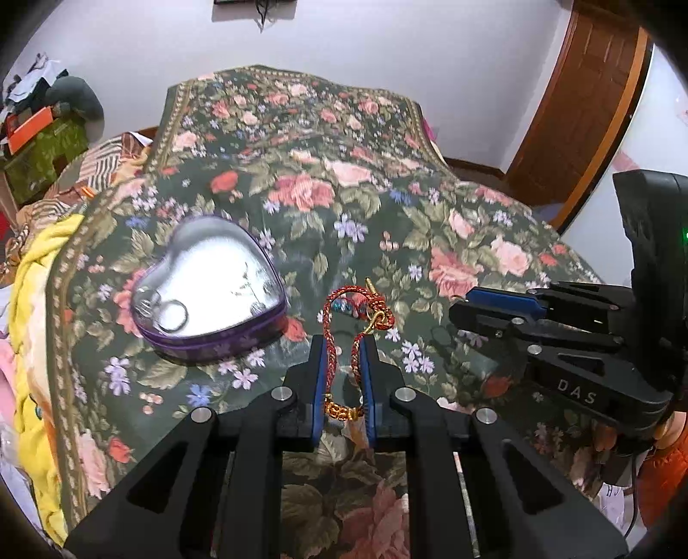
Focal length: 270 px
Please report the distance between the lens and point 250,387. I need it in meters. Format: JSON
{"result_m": 0.138}
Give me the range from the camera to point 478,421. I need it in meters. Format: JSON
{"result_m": 0.059}
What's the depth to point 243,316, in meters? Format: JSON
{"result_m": 0.140}
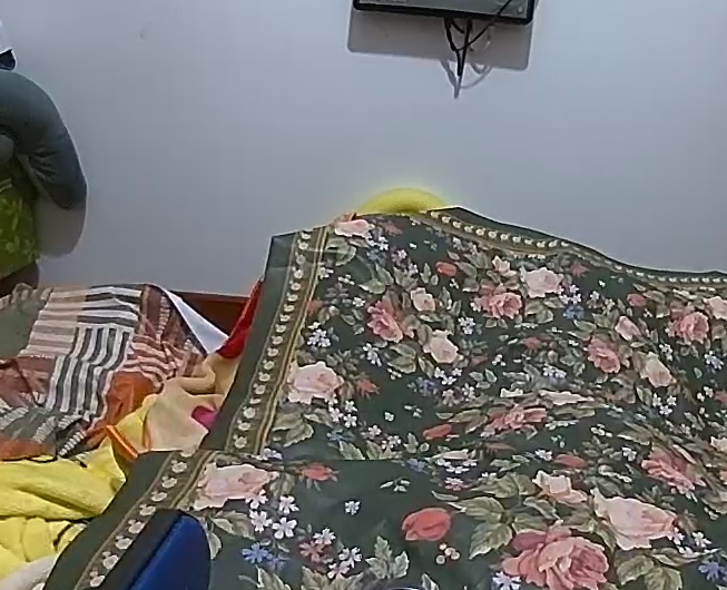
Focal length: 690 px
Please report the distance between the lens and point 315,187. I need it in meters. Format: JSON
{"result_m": 1.622}
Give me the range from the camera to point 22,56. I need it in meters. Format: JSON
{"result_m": 1.571}
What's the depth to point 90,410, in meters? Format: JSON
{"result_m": 0.919}
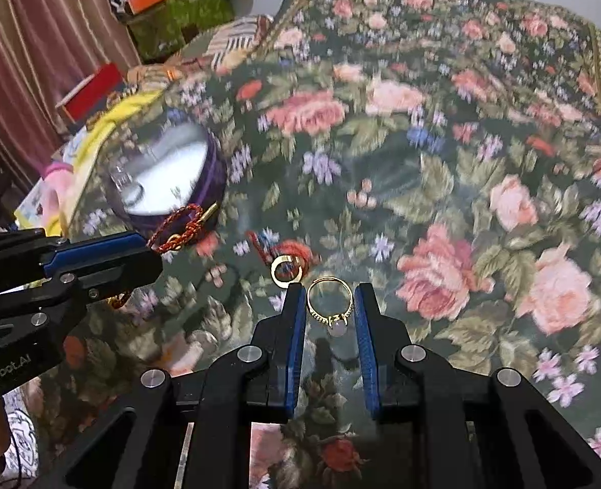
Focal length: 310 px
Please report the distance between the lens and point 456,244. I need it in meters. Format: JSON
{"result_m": 0.167}
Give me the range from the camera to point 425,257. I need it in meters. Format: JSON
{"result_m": 0.171}
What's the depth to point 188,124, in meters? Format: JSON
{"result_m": 0.236}
